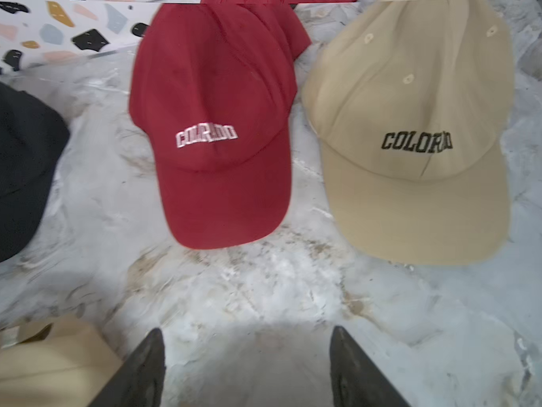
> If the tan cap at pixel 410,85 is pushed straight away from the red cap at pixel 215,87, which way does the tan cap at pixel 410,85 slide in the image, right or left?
Right.
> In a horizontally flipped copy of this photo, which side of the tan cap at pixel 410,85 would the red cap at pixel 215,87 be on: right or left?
Right.
